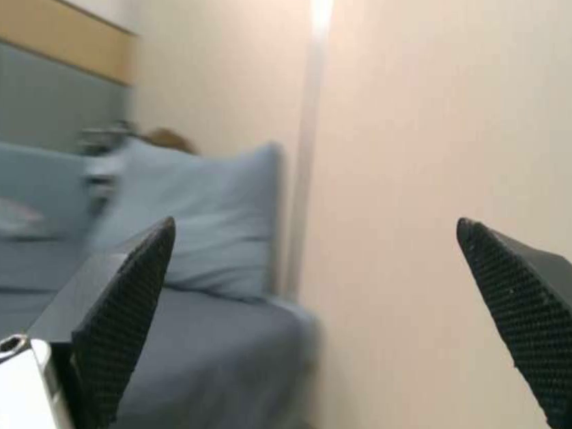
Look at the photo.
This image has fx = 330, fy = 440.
Check the photo: how much farther is the spot at pixel (x=108, y=112) than the spot at pixel (x=450, y=155), in m? Reply in plain English. The spot at pixel (x=108, y=112) sits 0.98 m further back.
Is the spot at pixel (x=211, y=210) less than 0.51 m out from the lens? No
What margin of depth does the spot at pixel (x=89, y=85) have over the spot at pixel (x=523, y=11), in m? Reply in plain English. Approximately 1.00 m.
Please tell me the depth of the spot at pixel (x=109, y=74) as seen from the camera. I need it in m. Reply in plain English. Depth: 1.74 m.
Work out how far the spot at pixel (x=72, y=210) is from the camera's viewpoint. I need it in m. Reply in plain English. It's roughly 1.52 m from the lens.
how far between the spot at pixel (x=108, y=112) and the spot at pixel (x=211, y=210)
I need it in m. Reply in plain English. I'd say 1.06 m.
So how far is the spot at pixel (x=72, y=210) from the spot at pixel (x=450, y=155), in m? Reply in plain English. Looks like 1.55 m.
